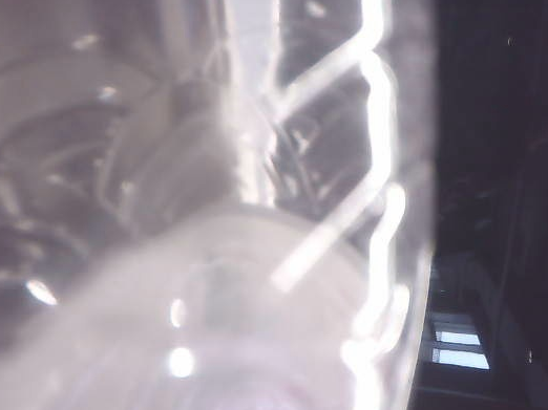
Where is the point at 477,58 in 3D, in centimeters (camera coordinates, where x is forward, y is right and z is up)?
(43.0, 18.1, 13.1)

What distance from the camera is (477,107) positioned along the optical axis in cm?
43.9

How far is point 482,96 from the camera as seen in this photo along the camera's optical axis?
436 mm

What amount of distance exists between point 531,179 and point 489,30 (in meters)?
0.140

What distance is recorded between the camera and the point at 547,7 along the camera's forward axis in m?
0.408

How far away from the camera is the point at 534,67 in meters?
0.420

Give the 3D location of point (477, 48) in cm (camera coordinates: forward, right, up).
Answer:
(42.8, 18.0, 13.8)

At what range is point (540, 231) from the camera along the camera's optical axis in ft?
1.497

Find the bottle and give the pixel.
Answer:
(199, 285)

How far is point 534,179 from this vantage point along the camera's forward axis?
1.458ft

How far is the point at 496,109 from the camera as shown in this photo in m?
0.436

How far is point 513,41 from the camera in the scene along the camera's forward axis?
420 millimetres
